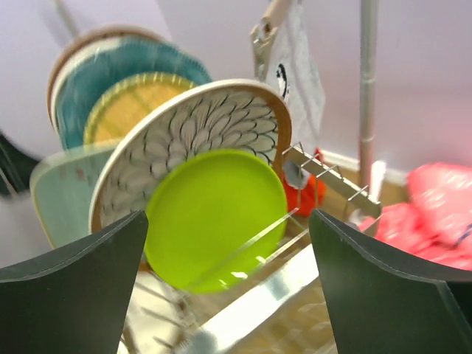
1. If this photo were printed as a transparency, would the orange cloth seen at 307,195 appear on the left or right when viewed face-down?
Left
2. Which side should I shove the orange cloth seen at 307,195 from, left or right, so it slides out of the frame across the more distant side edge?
Right
